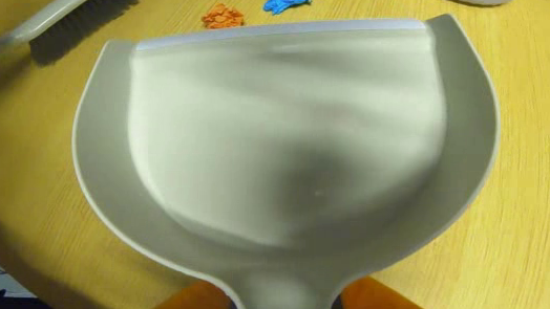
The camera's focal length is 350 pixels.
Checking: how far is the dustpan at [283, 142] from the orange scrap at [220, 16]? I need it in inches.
Approximately 7.5 in.
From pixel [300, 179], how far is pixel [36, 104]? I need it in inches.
Approximately 11.6 in.
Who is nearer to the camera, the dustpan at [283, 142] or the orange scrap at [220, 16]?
The dustpan.
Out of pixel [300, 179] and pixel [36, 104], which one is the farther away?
Pixel [36, 104].
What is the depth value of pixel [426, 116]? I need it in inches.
Approximately 6.9 in.
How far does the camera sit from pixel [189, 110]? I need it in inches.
Approximately 7.5 in.
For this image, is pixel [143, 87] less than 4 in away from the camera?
No.
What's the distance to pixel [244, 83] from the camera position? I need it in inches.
Approximately 7.4 in.
